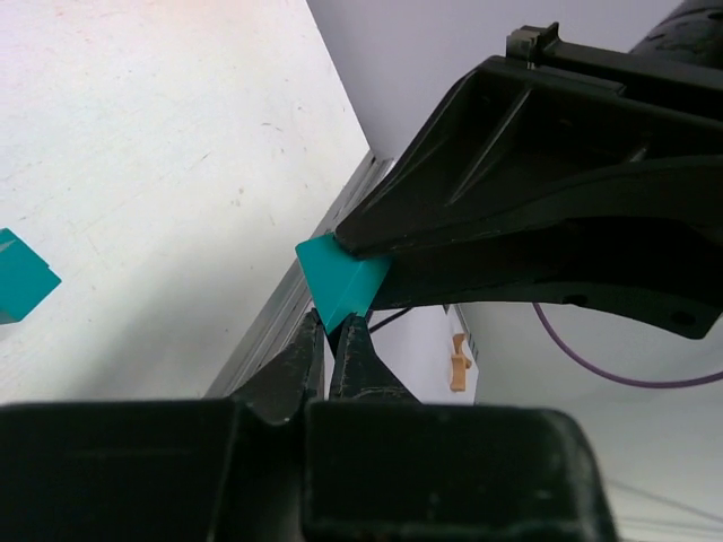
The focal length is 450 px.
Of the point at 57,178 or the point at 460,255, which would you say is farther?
the point at 57,178

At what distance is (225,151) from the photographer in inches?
17.79

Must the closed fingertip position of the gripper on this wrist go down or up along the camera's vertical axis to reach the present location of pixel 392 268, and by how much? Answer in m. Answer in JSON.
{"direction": "up", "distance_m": 0.019}

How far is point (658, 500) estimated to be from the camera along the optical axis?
112.8 centimetres

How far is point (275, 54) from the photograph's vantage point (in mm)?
549

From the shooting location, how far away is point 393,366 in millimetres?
704

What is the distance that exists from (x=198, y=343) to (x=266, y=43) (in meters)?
0.373

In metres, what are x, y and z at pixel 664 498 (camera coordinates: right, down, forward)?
(0.794, 0.569, 1.116)

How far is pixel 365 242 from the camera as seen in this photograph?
135mm

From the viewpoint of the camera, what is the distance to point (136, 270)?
348 mm

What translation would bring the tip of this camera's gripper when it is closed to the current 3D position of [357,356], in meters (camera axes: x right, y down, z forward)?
(0.006, 0.002, -0.046)

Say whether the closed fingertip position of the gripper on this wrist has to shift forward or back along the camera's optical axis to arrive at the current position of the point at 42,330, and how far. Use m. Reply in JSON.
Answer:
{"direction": "forward", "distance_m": 0.135}

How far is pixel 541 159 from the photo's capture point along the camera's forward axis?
5.34 inches

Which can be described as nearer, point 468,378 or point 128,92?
point 128,92

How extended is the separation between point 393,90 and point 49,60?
1.739ft

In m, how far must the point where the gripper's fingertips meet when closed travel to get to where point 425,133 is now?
0.071

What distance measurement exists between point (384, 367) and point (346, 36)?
28.34 inches

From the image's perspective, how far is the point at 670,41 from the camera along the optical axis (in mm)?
154

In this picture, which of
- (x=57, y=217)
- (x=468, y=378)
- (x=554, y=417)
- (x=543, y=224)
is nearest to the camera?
(x=554, y=417)

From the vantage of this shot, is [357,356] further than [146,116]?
No

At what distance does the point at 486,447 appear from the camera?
3.2 centimetres

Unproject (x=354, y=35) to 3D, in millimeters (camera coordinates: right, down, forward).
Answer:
(2, -377, 692)

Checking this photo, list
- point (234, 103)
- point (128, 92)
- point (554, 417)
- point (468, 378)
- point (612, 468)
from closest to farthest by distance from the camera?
point (554, 417), point (128, 92), point (234, 103), point (468, 378), point (612, 468)

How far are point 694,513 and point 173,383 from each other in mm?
1349

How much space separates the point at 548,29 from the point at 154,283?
12.78 inches

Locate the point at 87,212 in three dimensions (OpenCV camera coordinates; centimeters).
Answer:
(-19.4, -4.5, 32.1)
